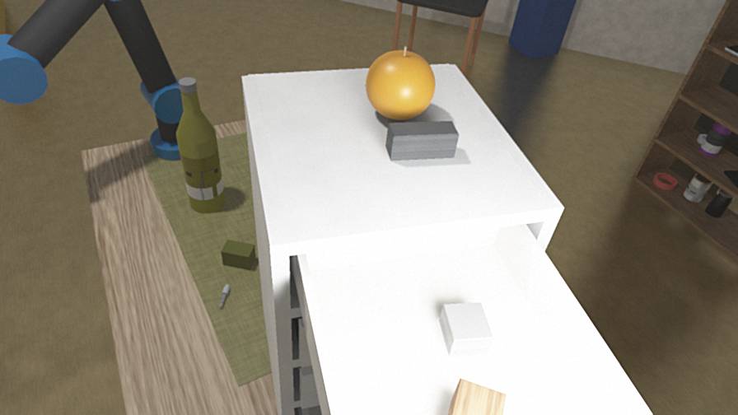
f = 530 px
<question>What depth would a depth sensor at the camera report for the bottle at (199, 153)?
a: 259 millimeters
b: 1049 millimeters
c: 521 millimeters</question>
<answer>b</answer>
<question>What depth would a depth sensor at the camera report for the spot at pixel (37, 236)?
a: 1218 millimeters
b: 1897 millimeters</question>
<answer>b</answer>
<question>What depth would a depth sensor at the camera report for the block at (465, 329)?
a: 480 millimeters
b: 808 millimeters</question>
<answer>a</answer>
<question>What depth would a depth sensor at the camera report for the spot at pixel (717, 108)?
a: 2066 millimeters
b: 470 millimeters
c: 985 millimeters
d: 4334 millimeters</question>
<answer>a</answer>
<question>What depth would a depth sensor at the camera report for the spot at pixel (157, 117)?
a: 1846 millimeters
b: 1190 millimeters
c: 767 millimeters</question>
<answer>b</answer>
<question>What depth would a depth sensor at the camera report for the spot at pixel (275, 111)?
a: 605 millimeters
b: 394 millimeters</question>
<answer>a</answer>
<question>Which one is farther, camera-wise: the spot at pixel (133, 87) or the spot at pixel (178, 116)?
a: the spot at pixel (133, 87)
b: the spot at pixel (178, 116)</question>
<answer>a</answer>
